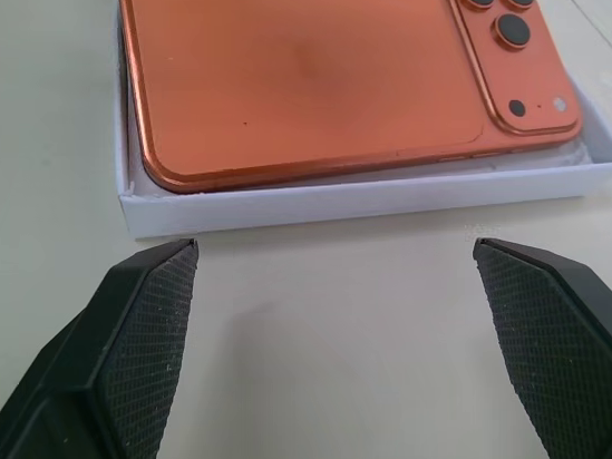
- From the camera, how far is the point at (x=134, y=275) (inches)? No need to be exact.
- Approximately 3 inches
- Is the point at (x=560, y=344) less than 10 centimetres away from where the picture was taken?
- Yes
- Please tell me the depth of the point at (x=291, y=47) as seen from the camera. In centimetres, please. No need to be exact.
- Approximately 14 centimetres
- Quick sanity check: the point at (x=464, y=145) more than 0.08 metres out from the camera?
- Yes
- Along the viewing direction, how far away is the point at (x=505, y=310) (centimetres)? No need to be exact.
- Approximately 9 centimetres
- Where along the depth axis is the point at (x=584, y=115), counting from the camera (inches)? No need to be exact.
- Approximately 7 inches
